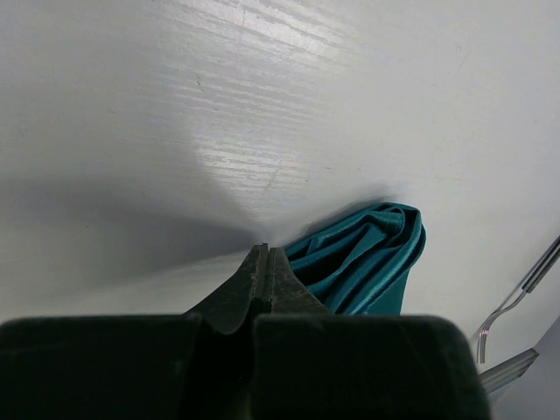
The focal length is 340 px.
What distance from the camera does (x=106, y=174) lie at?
4.25 inches

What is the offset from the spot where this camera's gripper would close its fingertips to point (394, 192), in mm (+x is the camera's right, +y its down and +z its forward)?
(66, -29, 36)

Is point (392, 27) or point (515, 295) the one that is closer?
point (392, 27)

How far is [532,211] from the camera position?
298 millimetres

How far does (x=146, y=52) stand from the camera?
0.10 meters

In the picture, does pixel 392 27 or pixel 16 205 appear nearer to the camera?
pixel 16 205

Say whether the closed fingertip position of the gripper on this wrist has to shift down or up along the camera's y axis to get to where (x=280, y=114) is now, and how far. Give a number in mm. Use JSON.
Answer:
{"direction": "up", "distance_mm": 54}

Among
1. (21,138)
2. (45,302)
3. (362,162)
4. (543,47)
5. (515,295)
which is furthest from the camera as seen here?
(515,295)

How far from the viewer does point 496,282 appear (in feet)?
1.14

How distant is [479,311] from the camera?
37.0 cm

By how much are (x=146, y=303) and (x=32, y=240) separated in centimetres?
5.0

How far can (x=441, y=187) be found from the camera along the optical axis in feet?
0.68

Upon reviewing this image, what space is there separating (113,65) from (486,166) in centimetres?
22.0

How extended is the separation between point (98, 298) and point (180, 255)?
0.03m

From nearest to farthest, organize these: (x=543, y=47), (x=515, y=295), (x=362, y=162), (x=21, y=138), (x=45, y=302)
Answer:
1. (x=21, y=138)
2. (x=45, y=302)
3. (x=362, y=162)
4. (x=543, y=47)
5. (x=515, y=295)

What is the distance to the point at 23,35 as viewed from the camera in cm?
8.2

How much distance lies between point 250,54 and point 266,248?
0.235ft

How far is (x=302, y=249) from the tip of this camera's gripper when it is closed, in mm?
21

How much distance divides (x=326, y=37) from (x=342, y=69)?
1.4 centimetres

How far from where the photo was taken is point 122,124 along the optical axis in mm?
103

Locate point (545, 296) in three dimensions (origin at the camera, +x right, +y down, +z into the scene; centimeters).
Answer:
(37.4, 11.5, 48.1)

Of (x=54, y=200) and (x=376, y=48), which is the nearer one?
(x=54, y=200)

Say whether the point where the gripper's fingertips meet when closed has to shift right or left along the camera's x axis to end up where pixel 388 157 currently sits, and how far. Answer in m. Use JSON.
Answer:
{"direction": "right", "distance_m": 0.059}

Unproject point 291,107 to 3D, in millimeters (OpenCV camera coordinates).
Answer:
(4, -40, 129)

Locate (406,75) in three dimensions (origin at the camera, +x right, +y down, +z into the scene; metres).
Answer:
(0.054, -0.061, 0.148)

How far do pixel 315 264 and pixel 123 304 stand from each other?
8.4 cm

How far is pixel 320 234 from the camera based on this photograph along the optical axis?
16.6cm
